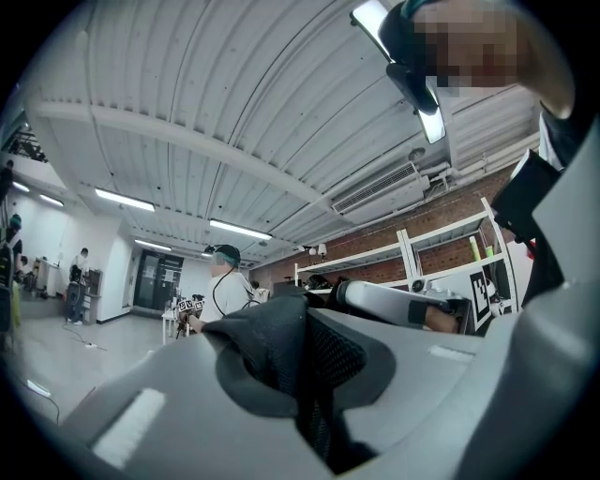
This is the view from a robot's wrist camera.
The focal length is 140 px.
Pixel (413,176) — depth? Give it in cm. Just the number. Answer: 142
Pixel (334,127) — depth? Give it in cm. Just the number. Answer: 125
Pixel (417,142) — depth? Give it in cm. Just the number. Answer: 120
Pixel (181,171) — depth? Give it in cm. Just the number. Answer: 161
